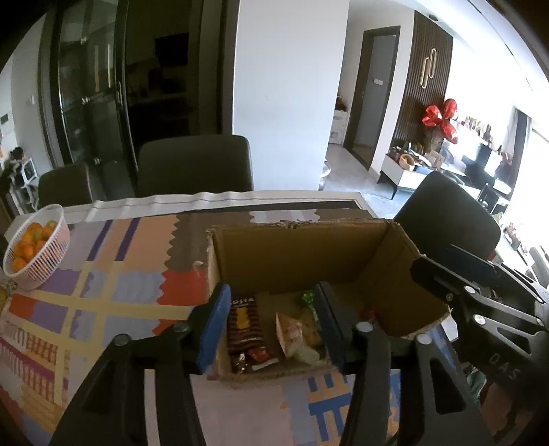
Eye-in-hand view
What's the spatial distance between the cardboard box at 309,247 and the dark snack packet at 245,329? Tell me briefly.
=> That's roughly 13.1 centimeters.
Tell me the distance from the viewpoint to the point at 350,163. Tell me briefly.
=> Approximately 267.2 centimeters.
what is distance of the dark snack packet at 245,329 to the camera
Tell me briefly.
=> Its depth is about 24.7 centimeters.
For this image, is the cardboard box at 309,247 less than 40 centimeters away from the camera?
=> yes
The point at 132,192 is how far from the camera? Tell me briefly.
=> 138.9 centimeters or so.
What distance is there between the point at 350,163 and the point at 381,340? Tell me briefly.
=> I get 298.9 centimeters.
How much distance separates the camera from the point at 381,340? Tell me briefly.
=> It's about 6.4 centimeters away.
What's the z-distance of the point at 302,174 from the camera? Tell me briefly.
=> I'd estimate 136.4 centimeters.
